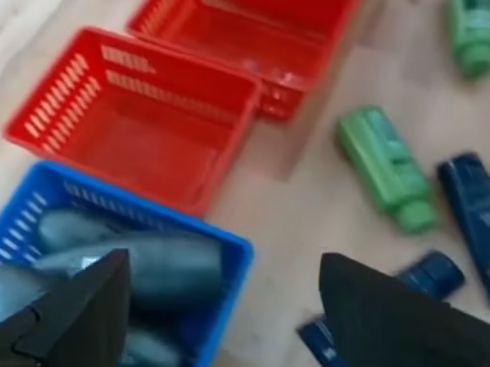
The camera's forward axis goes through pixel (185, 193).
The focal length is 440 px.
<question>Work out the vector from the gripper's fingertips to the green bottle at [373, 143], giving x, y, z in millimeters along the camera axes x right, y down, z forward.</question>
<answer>(126, -55, 207)</answer>
